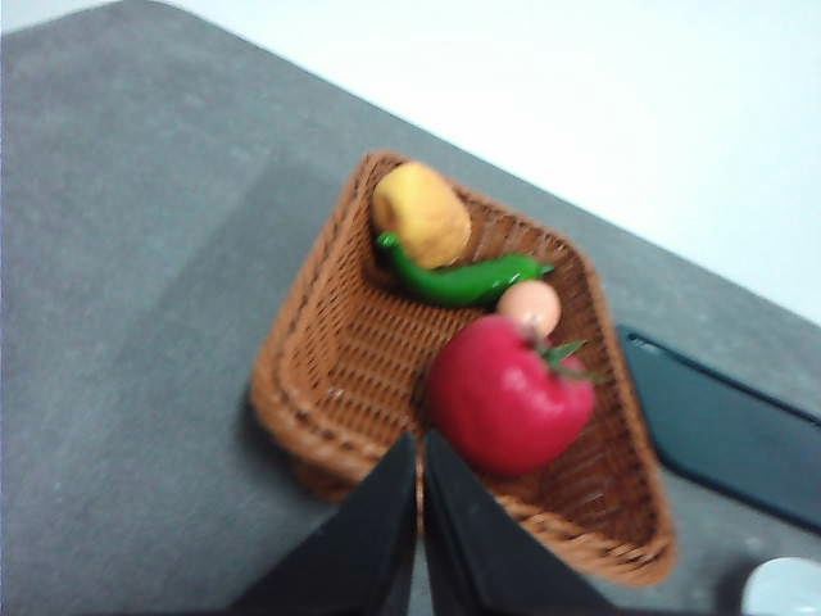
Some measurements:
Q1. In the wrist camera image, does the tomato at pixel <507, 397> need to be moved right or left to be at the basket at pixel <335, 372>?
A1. left

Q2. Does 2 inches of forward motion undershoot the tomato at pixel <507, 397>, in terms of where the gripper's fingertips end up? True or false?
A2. true

